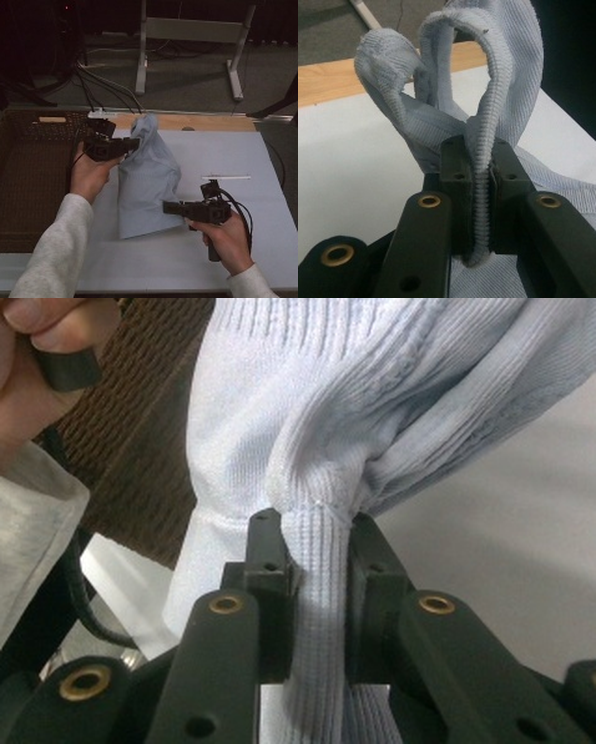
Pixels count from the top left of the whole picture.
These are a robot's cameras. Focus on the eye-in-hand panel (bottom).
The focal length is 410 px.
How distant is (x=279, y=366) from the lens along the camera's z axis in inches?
4.57

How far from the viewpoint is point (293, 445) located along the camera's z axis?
3.52 inches

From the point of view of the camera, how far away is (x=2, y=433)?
180 millimetres

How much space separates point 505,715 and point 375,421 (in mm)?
67

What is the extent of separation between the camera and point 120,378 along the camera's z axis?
0.476 meters

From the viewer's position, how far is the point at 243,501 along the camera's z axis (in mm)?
127

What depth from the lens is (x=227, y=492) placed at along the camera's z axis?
12.7 centimetres

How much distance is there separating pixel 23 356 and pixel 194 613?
179 millimetres

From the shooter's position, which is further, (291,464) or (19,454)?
(19,454)

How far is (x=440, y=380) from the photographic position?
92mm

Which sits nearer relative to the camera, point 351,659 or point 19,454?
point 351,659

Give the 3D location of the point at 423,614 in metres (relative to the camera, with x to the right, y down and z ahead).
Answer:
(0.021, 0.016, 0.070)

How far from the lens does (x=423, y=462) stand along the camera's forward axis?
9.7cm

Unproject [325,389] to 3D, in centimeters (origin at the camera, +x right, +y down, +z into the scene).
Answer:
(0.6, -2.8, 8.8)

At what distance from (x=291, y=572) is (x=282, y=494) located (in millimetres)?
18

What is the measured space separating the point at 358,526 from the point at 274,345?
2.36 inches

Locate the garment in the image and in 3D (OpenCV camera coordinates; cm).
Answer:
(319, 568), at (0.4, 1.0, 8.4)

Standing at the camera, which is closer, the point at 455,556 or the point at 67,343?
the point at 67,343
